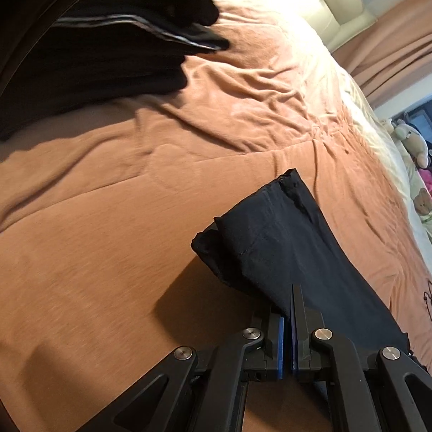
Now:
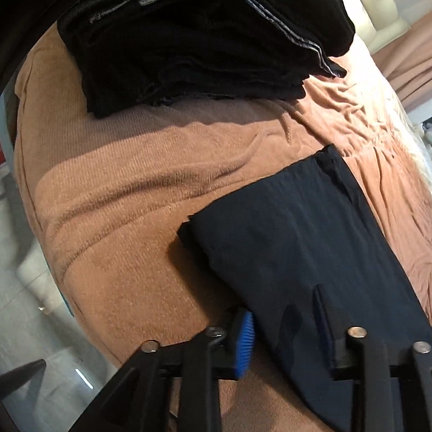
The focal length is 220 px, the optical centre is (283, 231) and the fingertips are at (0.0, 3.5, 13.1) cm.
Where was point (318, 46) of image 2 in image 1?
[138, 16]
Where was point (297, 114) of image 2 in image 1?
[166, 107]
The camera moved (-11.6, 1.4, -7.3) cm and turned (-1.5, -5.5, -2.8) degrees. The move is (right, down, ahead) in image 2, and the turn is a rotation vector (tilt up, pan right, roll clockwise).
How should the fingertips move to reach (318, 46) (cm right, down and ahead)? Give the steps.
In image 1: (138, 16)
Lens distortion: too large to triangulate
Depth by eye ~ 14.1 cm
Right of the camera ~ 3.1 cm
Down from the camera ~ -16.5 cm
Offset = (right, down, depth) - fingertips = (3.1, -16.5, 14.1) - (0.0, 3.5, 13.1) = (3.1, -20.0, 1.0) cm
Between the fingers? no
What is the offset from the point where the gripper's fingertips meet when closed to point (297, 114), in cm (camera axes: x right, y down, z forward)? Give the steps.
In image 1: (166, 107)
Lens distortion: too large to triangulate
Depth by eye ~ 25.5 cm
Right of the camera ~ 1.8 cm
Down from the camera ~ -15.1 cm
Offset = (right, down, depth) - fingertips = (1.8, -15.1, 25.5) - (0.0, 3.5, 13.1) = (1.8, -18.6, 12.4) cm
Between the fingers? no
